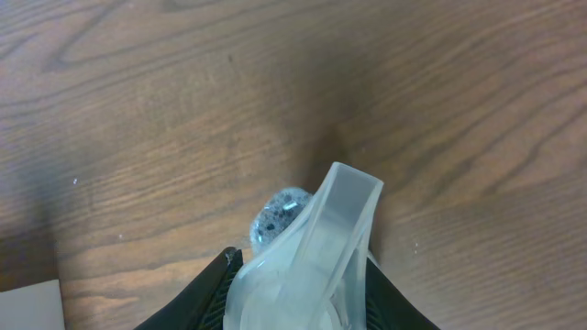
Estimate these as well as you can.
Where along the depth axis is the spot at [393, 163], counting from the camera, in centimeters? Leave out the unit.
22.7
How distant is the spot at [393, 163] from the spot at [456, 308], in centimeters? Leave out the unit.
10.9
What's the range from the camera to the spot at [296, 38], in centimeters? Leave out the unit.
25.9
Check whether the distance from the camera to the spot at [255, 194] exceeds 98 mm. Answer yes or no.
Yes.
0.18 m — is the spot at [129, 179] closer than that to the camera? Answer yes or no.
No.
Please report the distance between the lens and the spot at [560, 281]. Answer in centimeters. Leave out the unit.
19.7
